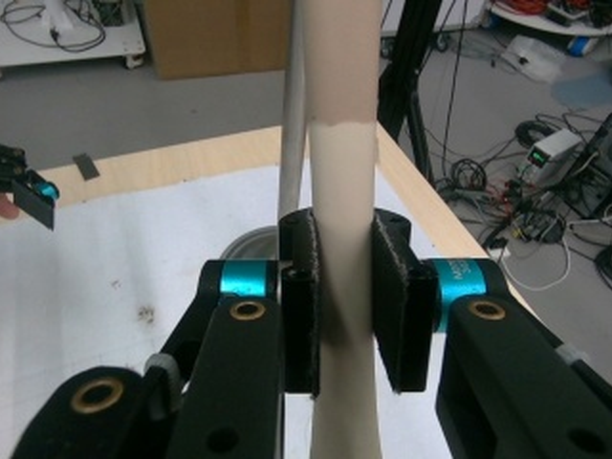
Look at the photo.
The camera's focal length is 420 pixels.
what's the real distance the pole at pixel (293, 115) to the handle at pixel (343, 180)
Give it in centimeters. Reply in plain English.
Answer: The Euclidean distance from the pole at pixel (293, 115) to the handle at pixel (343, 180) measures 20.6 cm.
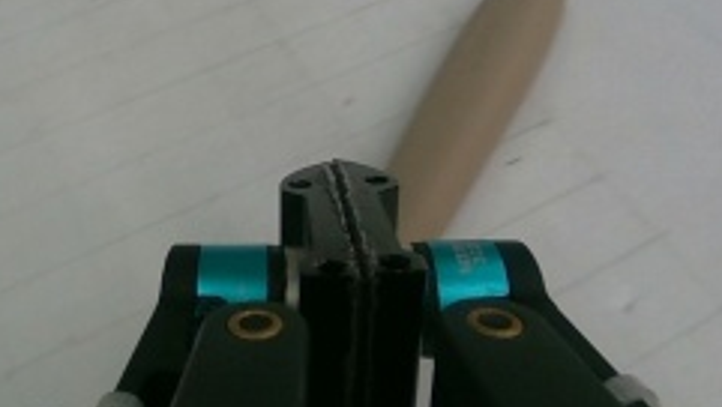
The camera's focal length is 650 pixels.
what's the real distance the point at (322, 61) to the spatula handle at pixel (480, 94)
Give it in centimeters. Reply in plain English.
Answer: The Euclidean distance from the point at (322, 61) to the spatula handle at pixel (480, 94) measures 4.4 cm.
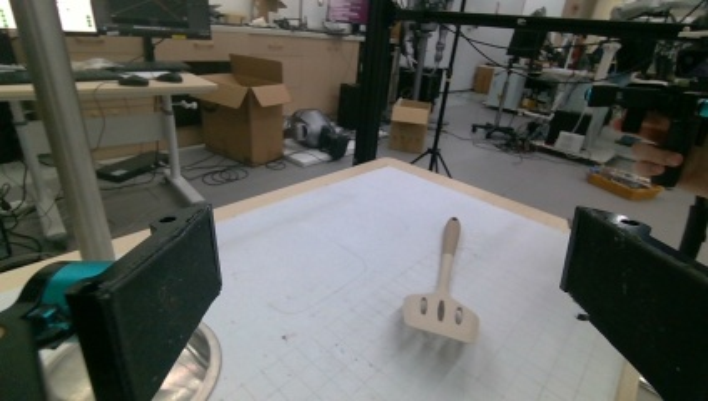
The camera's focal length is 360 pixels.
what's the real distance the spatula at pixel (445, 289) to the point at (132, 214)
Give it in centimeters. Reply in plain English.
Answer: The Euclidean distance from the spatula at pixel (445, 289) to the point at (132, 214) measures 172.8 cm.
